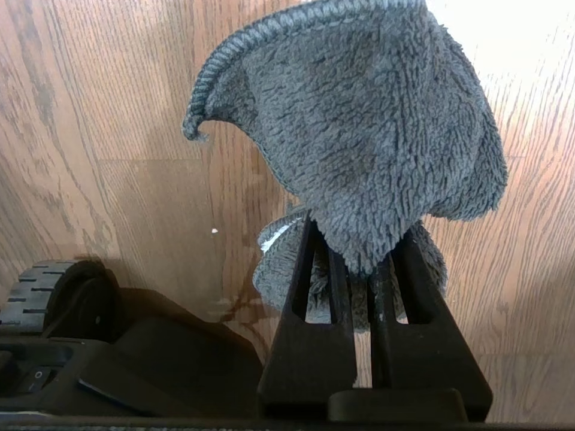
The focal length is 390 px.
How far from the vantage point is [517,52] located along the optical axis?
0.38 metres

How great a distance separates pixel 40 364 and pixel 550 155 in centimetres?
55.5

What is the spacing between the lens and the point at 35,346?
357mm

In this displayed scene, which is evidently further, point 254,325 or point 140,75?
point 254,325

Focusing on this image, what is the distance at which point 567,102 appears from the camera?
0.39 metres

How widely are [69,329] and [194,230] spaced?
0.17m

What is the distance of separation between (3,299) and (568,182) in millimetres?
765

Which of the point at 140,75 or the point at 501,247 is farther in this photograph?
the point at 501,247

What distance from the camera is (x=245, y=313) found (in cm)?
55.0

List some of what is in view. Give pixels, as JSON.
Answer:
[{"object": "fluffy dark grey cloth", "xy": [368, 131]}]

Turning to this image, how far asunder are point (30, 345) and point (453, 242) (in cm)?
45.9

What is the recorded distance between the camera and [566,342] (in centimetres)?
53.5

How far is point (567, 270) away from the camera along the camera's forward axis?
1.583 feet

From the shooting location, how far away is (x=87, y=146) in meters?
0.46

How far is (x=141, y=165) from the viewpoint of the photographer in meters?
0.47

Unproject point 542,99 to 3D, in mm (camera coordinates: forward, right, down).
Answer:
(393, 275, -126)

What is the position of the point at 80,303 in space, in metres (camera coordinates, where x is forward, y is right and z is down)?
(0.472, -0.241, 0.103)
